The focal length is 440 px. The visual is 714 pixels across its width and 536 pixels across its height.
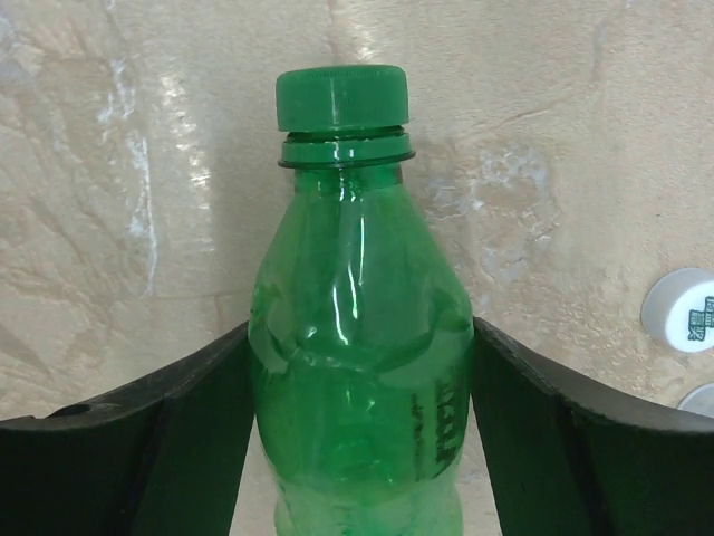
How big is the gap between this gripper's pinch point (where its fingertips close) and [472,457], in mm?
82

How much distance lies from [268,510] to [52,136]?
0.157 metres

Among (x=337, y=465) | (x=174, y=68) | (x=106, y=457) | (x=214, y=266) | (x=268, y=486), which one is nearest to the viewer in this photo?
(x=106, y=457)

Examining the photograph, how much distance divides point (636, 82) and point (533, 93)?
3.3 cm

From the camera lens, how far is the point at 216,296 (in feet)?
0.479

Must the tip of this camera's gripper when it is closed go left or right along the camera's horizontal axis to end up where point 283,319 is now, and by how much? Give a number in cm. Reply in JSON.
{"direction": "left", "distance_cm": 1.8}

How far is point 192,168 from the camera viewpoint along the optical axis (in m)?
0.130

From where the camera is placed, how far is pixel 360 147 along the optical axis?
0.306 feet

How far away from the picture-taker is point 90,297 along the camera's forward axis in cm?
14.2

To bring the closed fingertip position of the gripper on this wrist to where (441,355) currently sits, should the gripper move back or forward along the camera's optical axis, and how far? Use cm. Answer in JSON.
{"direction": "back", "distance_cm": 4.3}

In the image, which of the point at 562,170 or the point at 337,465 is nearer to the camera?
the point at 337,465

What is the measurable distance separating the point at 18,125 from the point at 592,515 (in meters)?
0.164

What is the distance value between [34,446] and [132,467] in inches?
0.88

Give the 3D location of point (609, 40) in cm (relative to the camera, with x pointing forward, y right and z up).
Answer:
(12.9, 7.3, 7.0)

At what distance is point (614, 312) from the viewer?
0.540 feet

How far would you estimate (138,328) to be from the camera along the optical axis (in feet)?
0.483

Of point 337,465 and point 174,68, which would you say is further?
point 174,68

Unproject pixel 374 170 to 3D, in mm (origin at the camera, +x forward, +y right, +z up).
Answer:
(97, 2, 23)

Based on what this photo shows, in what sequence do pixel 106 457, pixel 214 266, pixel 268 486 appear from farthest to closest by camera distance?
pixel 268 486 > pixel 214 266 > pixel 106 457

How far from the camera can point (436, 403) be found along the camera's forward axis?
106mm

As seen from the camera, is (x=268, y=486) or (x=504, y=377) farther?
(x=268, y=486)

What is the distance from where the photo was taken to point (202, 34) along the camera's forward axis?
0.388ft

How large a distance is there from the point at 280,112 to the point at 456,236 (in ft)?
0.241

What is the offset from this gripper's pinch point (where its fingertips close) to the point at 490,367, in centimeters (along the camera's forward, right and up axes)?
(-3.4, 3.4, -0.7)

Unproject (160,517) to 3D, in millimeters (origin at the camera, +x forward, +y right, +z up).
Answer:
(77, -36, -43)

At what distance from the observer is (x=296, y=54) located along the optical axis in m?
0.122

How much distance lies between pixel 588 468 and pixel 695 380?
157 millimetres
